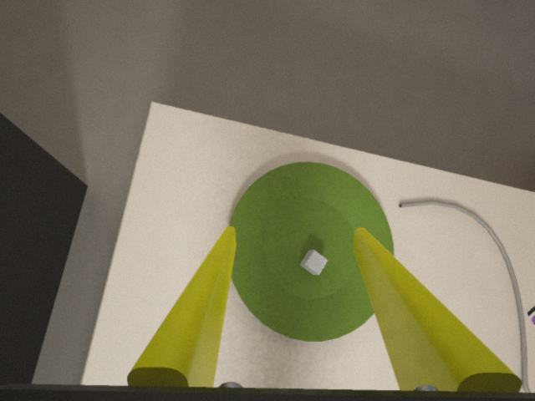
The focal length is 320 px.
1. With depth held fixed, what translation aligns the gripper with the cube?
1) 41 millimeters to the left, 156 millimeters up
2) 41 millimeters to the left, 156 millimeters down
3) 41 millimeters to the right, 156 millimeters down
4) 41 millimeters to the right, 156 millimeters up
3
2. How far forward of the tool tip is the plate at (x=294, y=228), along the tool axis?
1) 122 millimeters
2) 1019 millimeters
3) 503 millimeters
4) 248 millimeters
4
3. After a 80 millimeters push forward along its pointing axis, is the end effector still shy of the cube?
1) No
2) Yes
2
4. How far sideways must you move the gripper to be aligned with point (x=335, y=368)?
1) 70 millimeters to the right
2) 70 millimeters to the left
1
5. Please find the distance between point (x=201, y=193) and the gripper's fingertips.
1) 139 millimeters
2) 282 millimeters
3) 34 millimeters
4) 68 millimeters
2
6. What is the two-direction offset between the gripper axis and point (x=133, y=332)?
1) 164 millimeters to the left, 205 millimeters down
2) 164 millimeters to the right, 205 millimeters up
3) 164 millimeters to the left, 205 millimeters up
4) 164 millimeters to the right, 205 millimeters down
1
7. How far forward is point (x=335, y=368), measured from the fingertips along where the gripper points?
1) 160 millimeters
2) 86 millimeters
1
